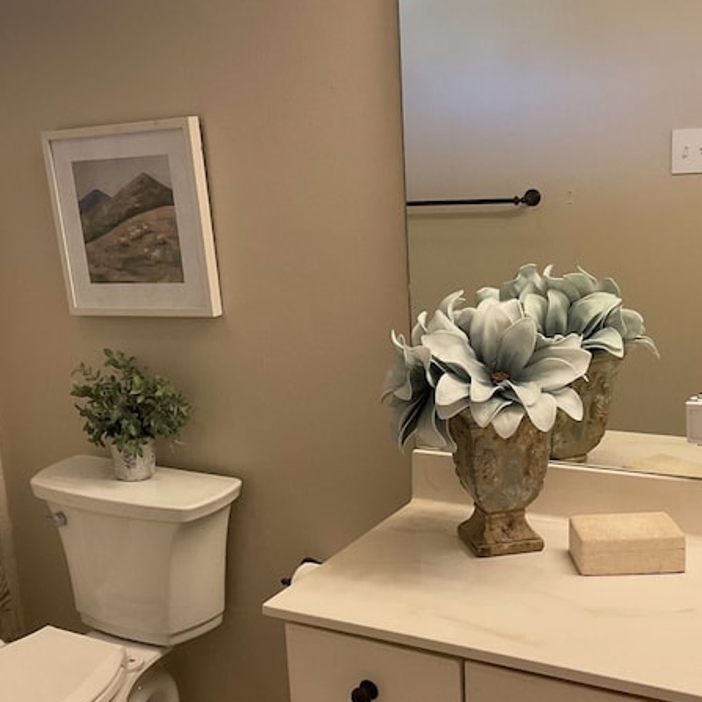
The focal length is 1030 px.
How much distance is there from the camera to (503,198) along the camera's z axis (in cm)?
176

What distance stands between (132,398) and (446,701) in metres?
1.04

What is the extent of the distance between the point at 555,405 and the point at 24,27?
1485 mm

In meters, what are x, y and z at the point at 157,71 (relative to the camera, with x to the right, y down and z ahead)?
(-0.39, -0.57, 2.10)

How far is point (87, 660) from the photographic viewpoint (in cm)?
197

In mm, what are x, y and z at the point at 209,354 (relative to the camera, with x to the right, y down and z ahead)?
(-301, 7, 2177)

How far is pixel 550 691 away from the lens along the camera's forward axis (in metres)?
1.27

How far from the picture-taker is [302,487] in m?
2.11

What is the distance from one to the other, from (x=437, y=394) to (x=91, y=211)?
111 cm

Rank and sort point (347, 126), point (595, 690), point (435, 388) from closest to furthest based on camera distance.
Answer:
point (595, 690) < point (435, 388) < point (347, 126)

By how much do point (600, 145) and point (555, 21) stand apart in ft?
0.70

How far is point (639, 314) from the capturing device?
1.65 m

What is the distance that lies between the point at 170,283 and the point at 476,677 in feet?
3.79

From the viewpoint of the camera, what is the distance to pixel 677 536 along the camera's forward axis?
1477mm

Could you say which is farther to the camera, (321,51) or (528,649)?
(321,51)

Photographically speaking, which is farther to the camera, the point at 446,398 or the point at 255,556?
the point at 255,556

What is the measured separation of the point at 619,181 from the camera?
5.43 feet

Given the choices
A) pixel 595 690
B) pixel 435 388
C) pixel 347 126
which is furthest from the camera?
pixel 347 126

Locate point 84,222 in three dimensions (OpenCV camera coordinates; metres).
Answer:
(-0.59, -0.28, 2.25)

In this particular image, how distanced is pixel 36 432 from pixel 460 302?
3.97 feet

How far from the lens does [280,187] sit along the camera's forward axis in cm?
201

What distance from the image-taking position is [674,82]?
62.7 inches

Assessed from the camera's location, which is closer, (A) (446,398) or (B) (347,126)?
(A) (446,398)
